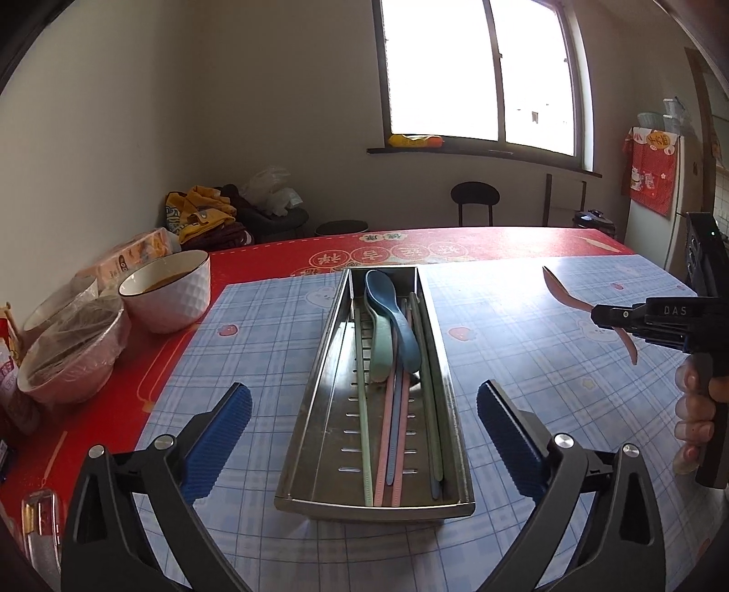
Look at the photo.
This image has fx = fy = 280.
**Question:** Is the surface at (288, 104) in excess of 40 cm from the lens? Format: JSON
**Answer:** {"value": true}

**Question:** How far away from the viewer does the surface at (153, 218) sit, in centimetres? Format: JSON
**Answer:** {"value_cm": 70}

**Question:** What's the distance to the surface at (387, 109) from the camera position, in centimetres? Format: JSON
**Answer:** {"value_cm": 111}

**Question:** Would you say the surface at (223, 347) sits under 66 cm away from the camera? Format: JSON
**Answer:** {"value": true}

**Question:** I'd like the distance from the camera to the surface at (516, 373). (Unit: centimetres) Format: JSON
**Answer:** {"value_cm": 22}

